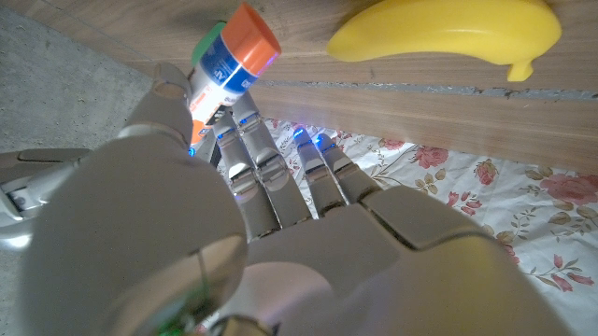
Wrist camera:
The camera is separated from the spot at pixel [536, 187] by 373 millimeters.
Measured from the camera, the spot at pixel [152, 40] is 391 millimeters away.
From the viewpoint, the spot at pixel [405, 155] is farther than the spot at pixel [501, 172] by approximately 99 millimeters.
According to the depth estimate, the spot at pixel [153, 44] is 408 millimeters from the camera.
